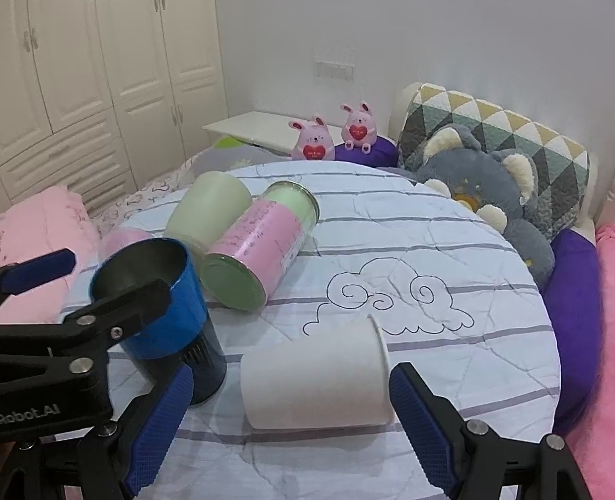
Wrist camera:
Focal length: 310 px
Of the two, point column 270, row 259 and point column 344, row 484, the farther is point column 270, row 259.
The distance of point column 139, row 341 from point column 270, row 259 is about 12.9 cm.
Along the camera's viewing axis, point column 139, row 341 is 14.4 cm out.
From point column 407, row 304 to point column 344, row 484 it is 16.8 cm.
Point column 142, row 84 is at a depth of 146.8 cm.
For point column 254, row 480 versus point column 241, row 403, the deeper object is point column 241, row 403.
